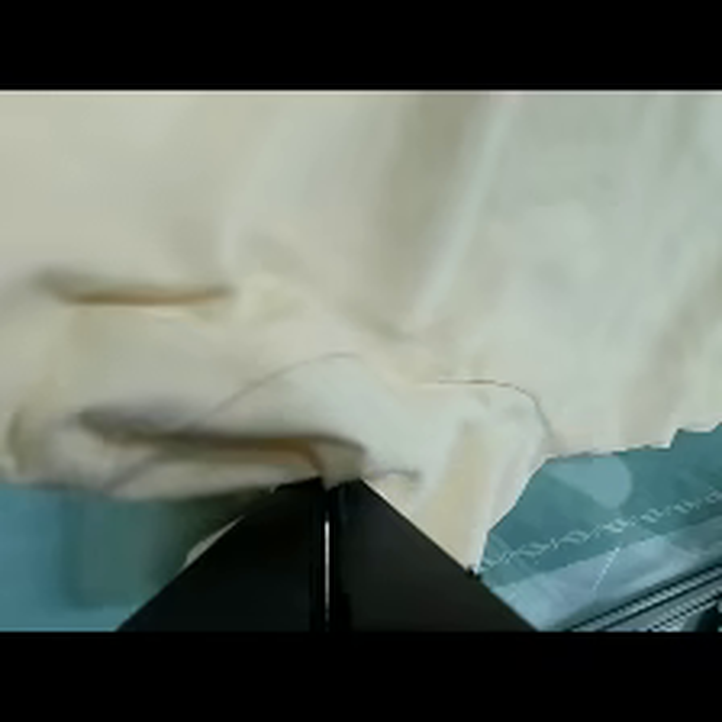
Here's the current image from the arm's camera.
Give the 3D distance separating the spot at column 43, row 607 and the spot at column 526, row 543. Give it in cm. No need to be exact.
~22 centimetres
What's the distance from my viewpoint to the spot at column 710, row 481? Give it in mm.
~435 millimetres
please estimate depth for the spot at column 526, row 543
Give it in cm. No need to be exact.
~34 centimetres
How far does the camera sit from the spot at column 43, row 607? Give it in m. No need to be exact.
~0.19 metres
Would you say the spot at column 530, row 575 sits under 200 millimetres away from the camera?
No
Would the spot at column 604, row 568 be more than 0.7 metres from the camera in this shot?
No
